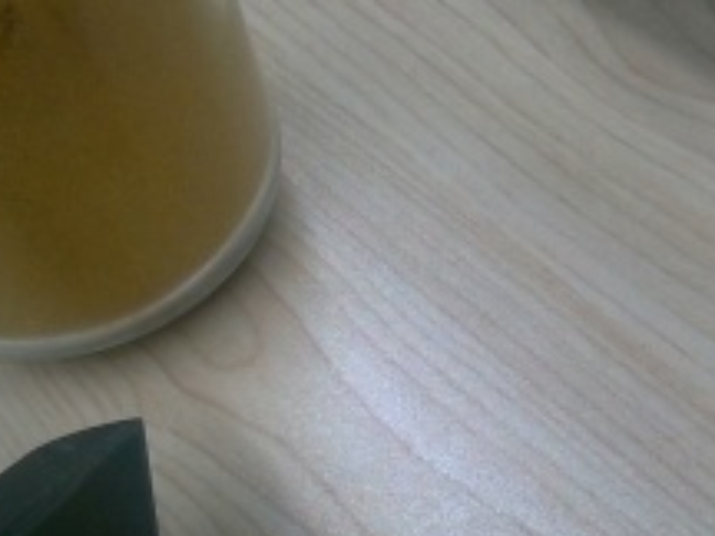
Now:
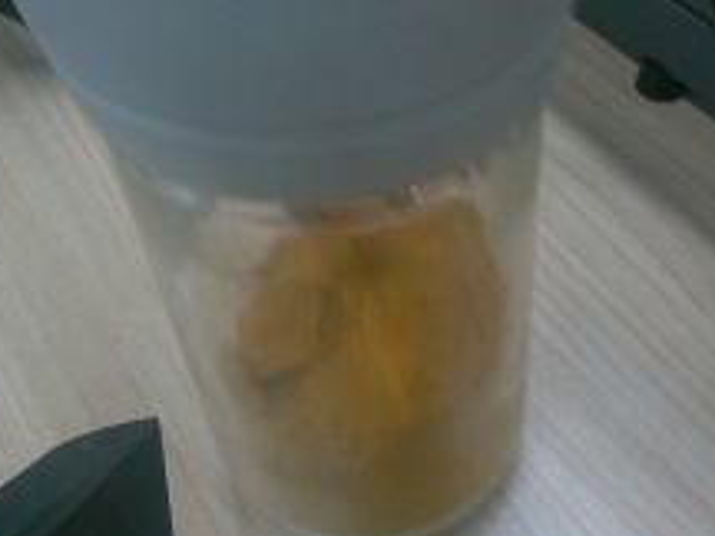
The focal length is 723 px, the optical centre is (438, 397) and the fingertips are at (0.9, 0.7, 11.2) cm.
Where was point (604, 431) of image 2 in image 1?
[413, 201]
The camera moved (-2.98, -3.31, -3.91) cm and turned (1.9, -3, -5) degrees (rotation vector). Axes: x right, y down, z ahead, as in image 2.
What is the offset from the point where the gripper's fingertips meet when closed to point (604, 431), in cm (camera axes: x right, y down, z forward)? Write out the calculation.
Match in image 1: (413, 201)
Lens distortion: small
Corrected for the turn = (413, 201) rotated by (-1.9, 3, 5) degrees = (467, 227)
Shift in y = 227 - 431 = -204 px
Pixels from centre = 227 - 397 = -170 px
Depth = (focal length * move down - pixels from centre * move ahead) / shift = (723 * (-3.31) - (-170) * (-3.91)) / (-204) = (-2393.13 - 664.7) / (-204) = -3057.83 / (-204) = 15.0 cm
Right of the camera = (x - centre x) * depth / focal length = (604 - 438) * 15.0 / 723 = 3.4 cm
Down from the camera = (y - centre y) * depth / focal length = (431 - 397) * 15.0 / 723 = 0.7 cm
Offset = (right, down, depth) - fingertips = (3.4, 0.7, 15.0) - (0.9, 0.7, 11.2) = (2.5, 0.0, 3.8) cm
If I closed now, would that point be between the fingertips? no
